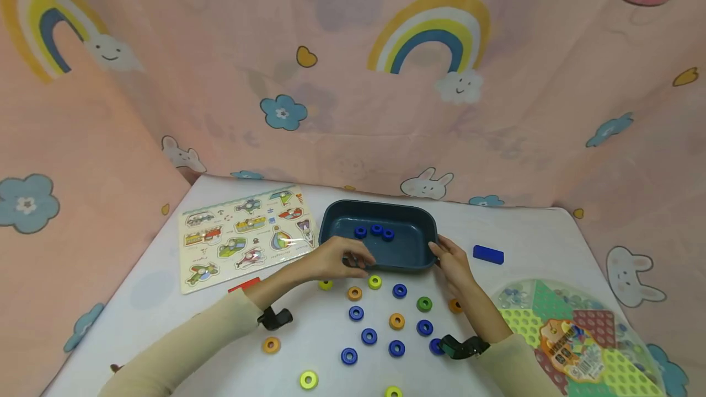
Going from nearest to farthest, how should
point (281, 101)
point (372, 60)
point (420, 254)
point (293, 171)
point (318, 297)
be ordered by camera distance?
point (372, 60), point (281, 101), point (318, 297), point (420, 254), point (293, 171)

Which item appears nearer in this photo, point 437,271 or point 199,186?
point 437,271

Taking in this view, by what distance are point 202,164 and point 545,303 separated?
0.85m

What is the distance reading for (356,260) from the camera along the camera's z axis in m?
0.47

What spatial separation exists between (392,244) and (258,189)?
1.267 feet

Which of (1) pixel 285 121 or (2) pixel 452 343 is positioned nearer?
(2) pixel 452 343

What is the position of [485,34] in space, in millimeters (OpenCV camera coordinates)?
(200, -273, 389)

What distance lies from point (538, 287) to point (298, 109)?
0.62m

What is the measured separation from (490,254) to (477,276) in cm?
6.9

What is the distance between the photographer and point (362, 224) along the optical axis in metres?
0.62

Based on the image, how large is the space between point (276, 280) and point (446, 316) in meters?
0.34

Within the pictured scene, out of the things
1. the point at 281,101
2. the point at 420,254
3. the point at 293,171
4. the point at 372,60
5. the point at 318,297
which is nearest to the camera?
the point at 372,60

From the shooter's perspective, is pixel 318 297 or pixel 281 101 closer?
pixel 281 101

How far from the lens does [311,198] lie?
68.3cm

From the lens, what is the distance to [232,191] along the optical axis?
0.69m

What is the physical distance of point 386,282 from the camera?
0.54 meters

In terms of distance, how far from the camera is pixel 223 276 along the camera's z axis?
21.09 inches

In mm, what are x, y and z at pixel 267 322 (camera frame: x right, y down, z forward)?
(-130, 211, 403)

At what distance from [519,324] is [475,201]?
0.32 metres

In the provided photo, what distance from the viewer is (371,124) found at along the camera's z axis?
492 millimetres

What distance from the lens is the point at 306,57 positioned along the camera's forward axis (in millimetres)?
407

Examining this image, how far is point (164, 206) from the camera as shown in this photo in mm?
613

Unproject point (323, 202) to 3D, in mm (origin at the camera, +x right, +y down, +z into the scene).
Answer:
(-72, 9, 675)
